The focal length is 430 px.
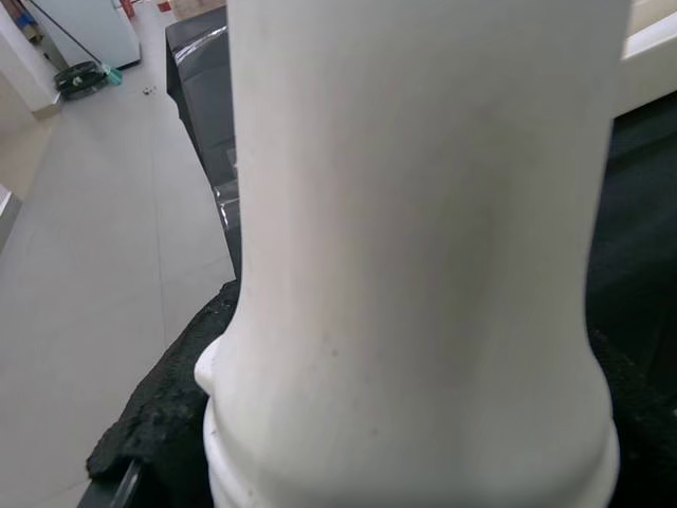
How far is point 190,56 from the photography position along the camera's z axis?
1.884 feet

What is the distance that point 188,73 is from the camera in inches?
20.56

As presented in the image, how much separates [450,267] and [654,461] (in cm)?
3.9

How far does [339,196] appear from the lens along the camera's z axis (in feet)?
0.173

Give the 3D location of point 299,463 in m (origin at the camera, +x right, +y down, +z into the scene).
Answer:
(-0.005, 0.027, 0.055)

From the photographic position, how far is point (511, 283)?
5.8cm

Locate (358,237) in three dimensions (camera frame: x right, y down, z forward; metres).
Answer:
(0.002, -0.002, 0.053)

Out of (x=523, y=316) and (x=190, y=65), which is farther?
(x=190, y=65)

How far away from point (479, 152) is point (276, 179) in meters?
0.026

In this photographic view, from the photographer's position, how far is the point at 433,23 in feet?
0.151

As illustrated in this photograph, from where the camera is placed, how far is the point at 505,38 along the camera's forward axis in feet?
0.154

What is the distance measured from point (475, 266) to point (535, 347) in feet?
0.056

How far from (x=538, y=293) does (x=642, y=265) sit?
0.505ft

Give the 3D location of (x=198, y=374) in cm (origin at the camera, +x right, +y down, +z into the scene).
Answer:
(-2.2, 1.8, 6.5)

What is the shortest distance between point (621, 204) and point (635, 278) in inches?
1.80

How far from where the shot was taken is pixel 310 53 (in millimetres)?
49

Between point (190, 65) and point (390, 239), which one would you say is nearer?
point (390, 239)

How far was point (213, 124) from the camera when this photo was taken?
391 millimetres

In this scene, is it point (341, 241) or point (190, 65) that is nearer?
point (341, 241)

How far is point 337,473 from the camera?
5.4 centimetres
